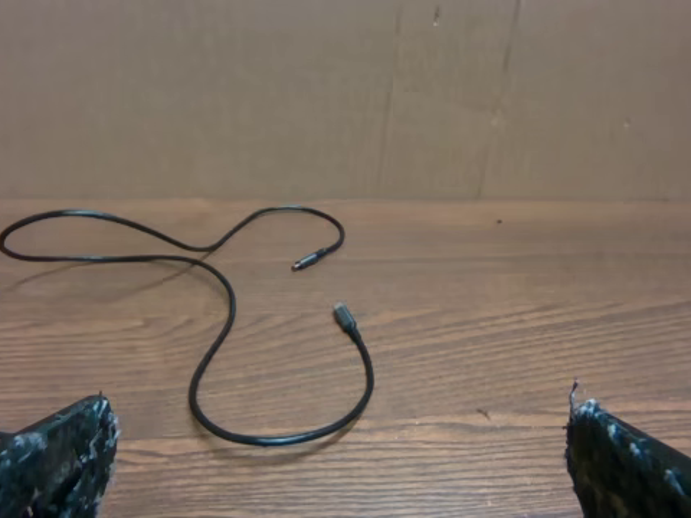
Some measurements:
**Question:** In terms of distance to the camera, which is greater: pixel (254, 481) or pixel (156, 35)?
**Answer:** pixel (156, 35)

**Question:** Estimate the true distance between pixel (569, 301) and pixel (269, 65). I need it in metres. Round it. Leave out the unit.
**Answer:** 0.42

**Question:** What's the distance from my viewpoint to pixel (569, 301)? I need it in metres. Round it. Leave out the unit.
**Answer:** 0.45

